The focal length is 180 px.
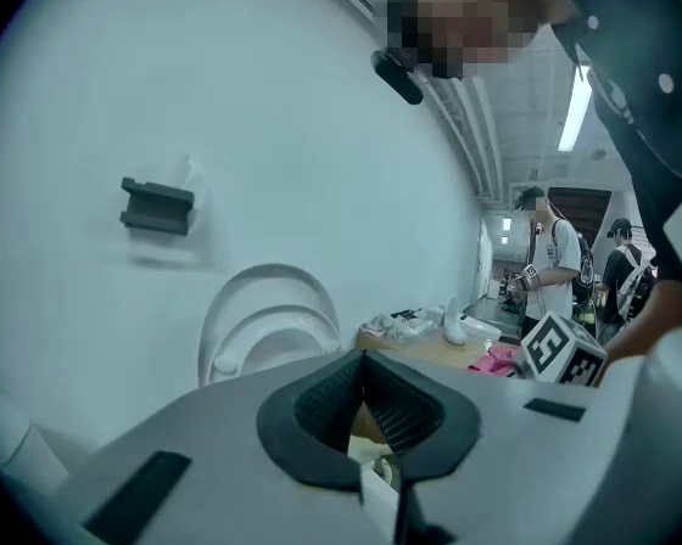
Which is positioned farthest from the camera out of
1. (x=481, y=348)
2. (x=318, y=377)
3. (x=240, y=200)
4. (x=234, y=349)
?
(x=481, y=348)

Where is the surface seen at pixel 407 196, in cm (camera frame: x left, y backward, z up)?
(-45.7, -115.7, 53.0)

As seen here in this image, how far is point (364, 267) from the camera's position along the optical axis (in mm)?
988

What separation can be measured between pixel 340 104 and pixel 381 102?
1.259 feet

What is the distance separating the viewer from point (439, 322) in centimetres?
130.6

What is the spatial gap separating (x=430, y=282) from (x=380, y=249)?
0.85 m

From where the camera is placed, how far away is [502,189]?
8.702 feet

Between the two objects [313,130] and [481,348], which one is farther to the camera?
[481,348]

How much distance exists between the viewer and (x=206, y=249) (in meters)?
0.51

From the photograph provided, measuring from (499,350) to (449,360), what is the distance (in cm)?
38.4

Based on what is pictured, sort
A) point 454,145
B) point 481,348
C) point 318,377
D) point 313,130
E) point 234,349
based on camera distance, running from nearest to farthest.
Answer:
point 318,377, point 234,349, point 313,130, point 481,348, point 454,145

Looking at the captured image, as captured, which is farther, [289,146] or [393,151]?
[393,151]

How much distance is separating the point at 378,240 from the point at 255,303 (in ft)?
2.54

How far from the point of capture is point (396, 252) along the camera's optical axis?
3.824 ft

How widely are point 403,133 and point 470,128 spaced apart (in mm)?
1503

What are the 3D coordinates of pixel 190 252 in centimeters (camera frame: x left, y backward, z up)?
(45.3, -47.6, 5.2)

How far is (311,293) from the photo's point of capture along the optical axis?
0.53 metres

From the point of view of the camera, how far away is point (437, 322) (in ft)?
4.29

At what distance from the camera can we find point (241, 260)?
22.99 inches

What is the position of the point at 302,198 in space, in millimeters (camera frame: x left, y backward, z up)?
(154, -681, 285)

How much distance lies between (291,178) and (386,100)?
0.91 m

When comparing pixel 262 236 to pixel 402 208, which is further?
pixel 402 208

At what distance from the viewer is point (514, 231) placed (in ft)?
11.28
